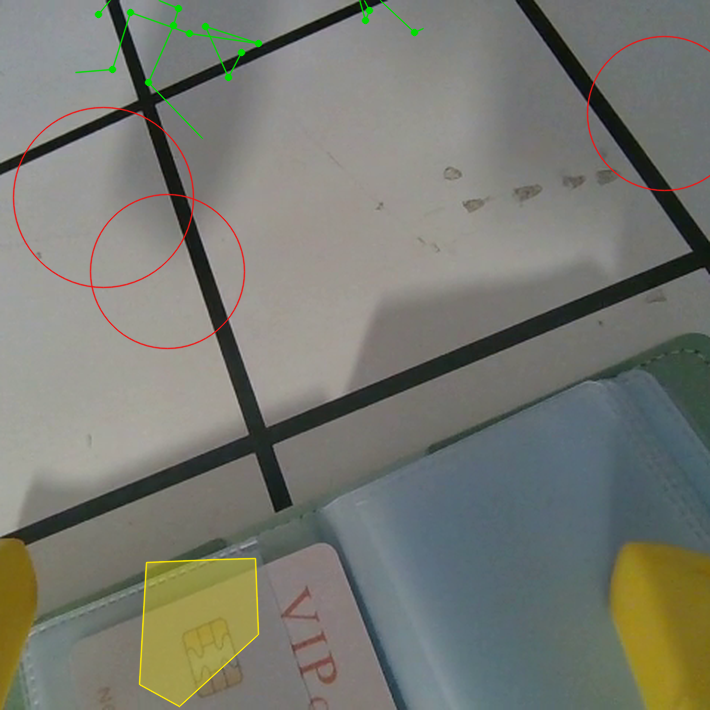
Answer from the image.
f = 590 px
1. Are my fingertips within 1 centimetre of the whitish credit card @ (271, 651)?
nope
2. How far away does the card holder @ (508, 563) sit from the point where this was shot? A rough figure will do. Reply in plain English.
Roughly 10 centimetres.
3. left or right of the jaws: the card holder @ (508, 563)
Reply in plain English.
Confirmed: right.
